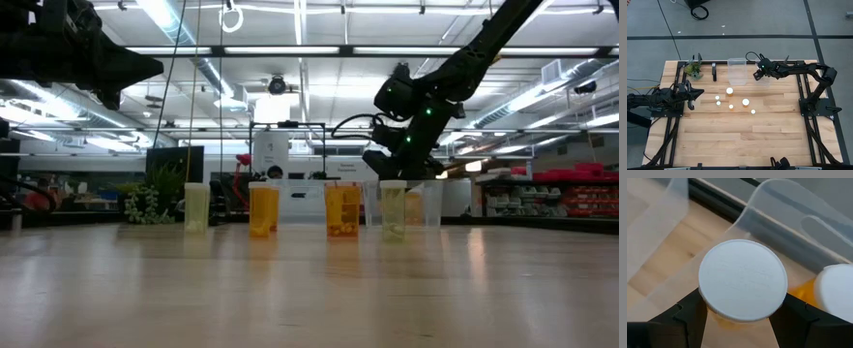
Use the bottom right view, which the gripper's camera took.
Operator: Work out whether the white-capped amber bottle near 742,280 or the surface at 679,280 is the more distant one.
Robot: the surface at 679,280
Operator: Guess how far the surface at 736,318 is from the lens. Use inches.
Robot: 3 in
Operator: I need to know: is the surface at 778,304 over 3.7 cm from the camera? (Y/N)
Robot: Y
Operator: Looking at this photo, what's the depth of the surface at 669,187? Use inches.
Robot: 8 in
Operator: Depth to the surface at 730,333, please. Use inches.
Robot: 6 in
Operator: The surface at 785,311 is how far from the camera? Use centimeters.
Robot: 8 cm
